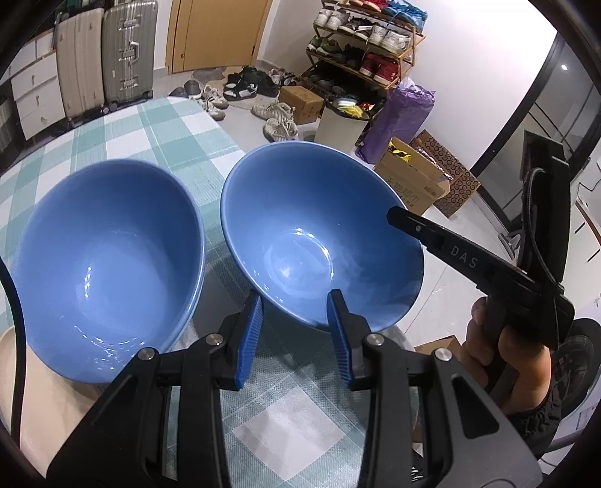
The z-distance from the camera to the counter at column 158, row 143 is 36 centimetres.
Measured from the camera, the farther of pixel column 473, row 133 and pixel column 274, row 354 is pixel column 473, row 133.
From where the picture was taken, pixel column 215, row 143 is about 39 centimetres away.
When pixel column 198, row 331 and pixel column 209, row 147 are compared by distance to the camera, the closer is pixel column 198, row 331.
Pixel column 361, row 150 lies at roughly 163 centimetres from the camera.
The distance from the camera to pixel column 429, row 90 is 129 centimetres.
